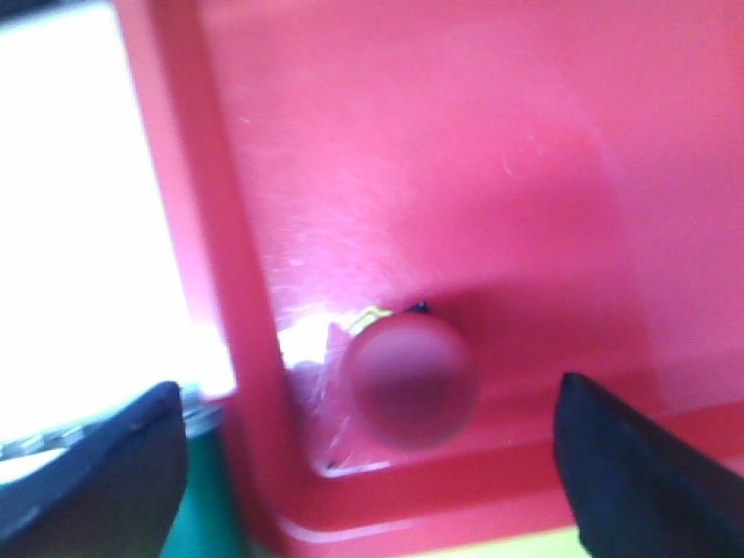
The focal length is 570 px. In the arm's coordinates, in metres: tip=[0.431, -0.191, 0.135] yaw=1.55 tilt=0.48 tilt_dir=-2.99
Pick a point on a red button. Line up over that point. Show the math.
Red button: at (410, 381)
Where the gripper would land: (395, 399)
Gap right in the picture: about 0.004 m
Gap up in the picture: about 0.004 m
Picture right, in the arm's axes = (cos(yaw), sin(yaw)) = (cos(1.55), sin(1.55)) = (0.021, 1.000)
Picture up, in the arm's axes = (-sin(yaw), cos(yaw)) = (-1.000, 0.021)
Move = gap right * picture right + gap up * picture up = 0.004 * (0.021, 1.000) + 0.004 * (-1.000, 0.021) = (-0.004, 0.004) m
Goal = tip + move = (0.431, -0.191) + (-0.004, 0.004) = (0.427, -0.187) m
Distance to move = sqrt((-0.004)^2 + 0.004^2) = 0.006 m
Already lined up (within 0.02 m)? 0.006 < 0.02, so yes
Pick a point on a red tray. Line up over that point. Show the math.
Red tray: at (465, 151)
Where the gripper would land: (395, 399)
Gap right in the picture: about 0.026 m
Gap up in the picture: about 0.089 m
Picture right, in the arm's axes = (cos(yaw), sin(yaw)) = (cos(1.55), sin(1.55)) = (0.021, 1.000)
Picture up, in the arm's axes = (-sin(yaw), cos(yaw)) = (-1.000, 0.021)
Move = gap right * picture right + gap up * picture up = 0.026 * (0.021, 1.000) + 0.089 * (-1.000, 0.021) = (-0.088, 0.028) m
Goal = tip + move = (0.431, -0.191) + (-0.088, 0.028) = (0.343, -0.163) m
Distance to move = sqrt((-0.088)^2 + 0.028^2) = 0.092 m
Already lined up (within 0.02 m)? 0.092 >= 0.02, so no
